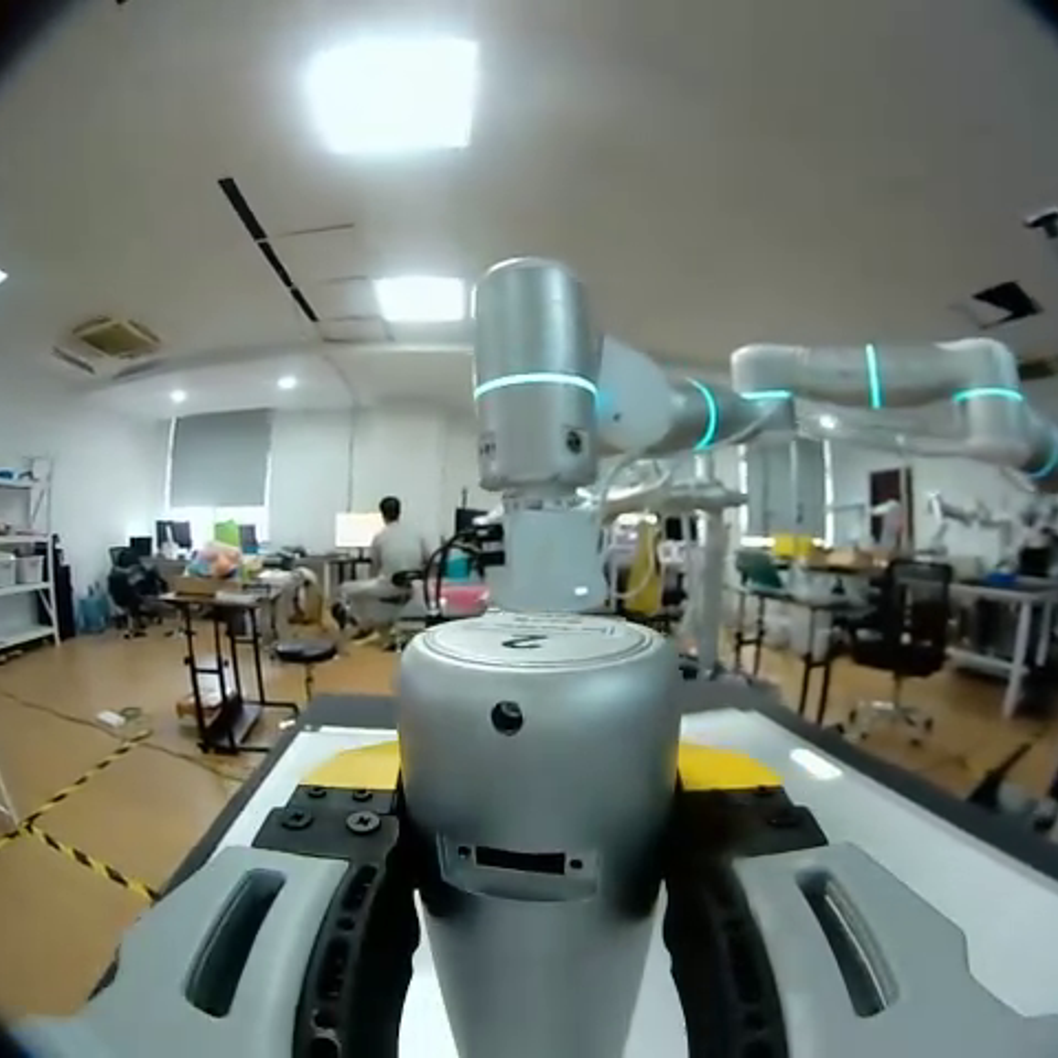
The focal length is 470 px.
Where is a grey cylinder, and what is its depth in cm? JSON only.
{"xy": [534, 336], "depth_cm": 32.3}
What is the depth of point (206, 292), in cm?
214.9
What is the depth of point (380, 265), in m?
2.365
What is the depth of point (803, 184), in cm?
144.6
